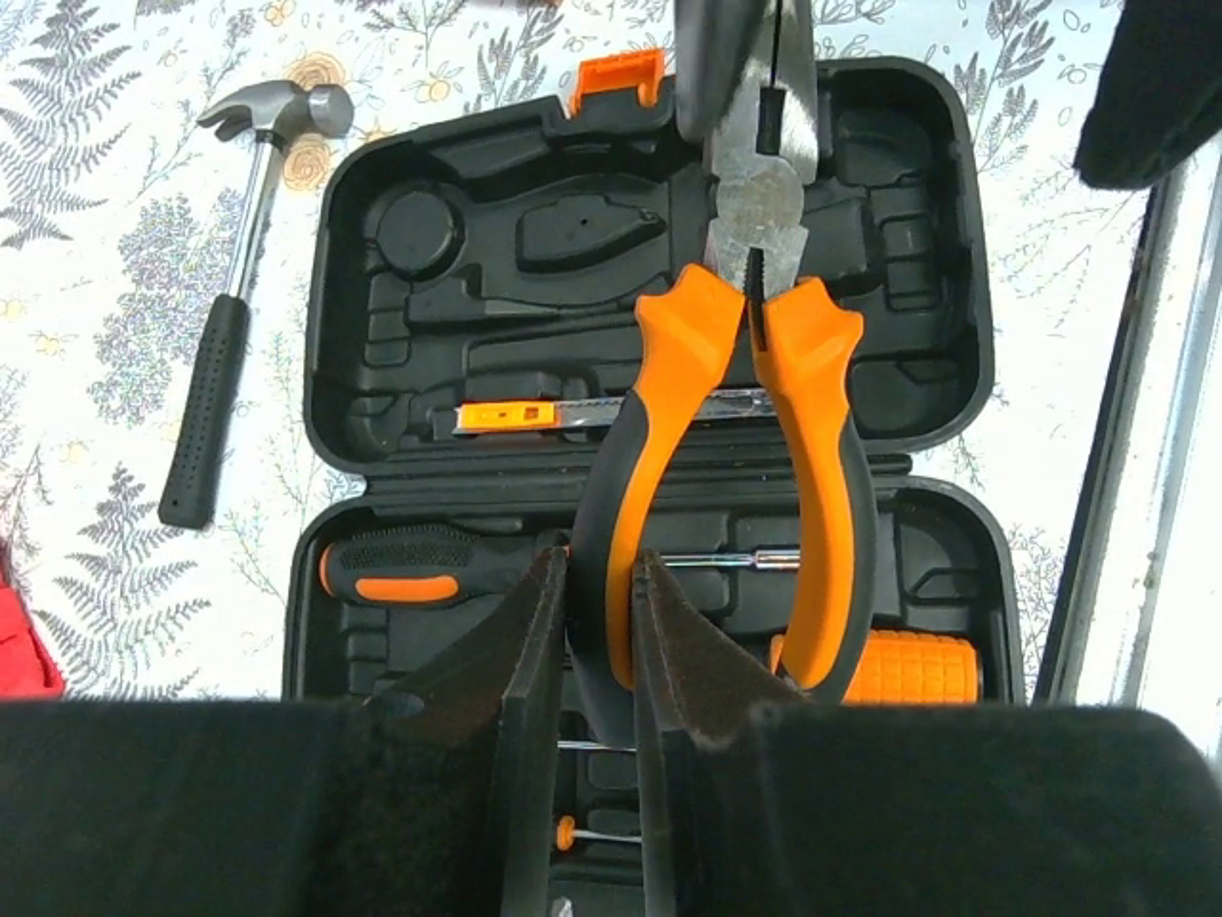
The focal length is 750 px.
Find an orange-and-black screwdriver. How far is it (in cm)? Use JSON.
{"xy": [430, 562], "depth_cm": 26.9}
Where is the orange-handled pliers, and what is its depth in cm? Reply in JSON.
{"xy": [804, 339], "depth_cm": 12.8}
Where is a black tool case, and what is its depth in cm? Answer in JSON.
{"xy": [493, 243], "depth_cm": 31.1}
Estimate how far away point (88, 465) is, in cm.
35.8
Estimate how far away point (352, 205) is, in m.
0.317
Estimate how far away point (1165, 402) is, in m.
0.253
